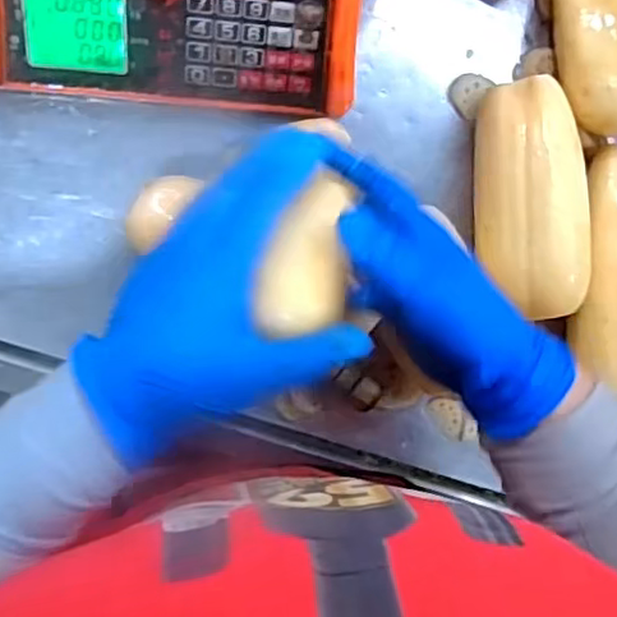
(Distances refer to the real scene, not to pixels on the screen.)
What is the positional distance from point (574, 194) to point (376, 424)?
214mm

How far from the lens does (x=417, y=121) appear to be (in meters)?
0.510

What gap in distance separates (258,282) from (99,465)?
104 mm

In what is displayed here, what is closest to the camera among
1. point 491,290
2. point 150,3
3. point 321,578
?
point 321,578

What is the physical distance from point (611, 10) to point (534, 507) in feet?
1.073

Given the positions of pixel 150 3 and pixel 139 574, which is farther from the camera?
pixel 150 3

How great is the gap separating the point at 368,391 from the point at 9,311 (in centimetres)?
24.3

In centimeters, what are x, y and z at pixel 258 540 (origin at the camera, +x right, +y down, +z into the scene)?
(-1.6, 7.8, 26.6)

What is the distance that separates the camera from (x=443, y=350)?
0.359 m

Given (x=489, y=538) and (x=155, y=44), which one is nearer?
(x=489, y=538)

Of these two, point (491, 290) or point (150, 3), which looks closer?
point (491, 290)

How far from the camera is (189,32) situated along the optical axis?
43.2 centimetres

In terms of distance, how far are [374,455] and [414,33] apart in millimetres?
305

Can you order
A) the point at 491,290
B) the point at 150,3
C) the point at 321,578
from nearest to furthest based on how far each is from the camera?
the point at 321,578 → the point at 491,290 → the point at 150,3

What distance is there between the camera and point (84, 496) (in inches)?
13.01

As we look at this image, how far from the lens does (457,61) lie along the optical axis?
1.680 feet

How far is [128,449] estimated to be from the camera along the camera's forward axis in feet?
1.080

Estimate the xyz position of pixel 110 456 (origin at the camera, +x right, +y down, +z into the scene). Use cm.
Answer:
(-8.4, 6.1, 32.9)

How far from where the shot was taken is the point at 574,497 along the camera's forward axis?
14.35 inches

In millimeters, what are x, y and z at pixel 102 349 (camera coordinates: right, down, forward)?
(-93, 17, 345)

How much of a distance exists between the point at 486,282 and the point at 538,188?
5.15 inches

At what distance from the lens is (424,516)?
282mm

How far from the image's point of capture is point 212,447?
0.507 m
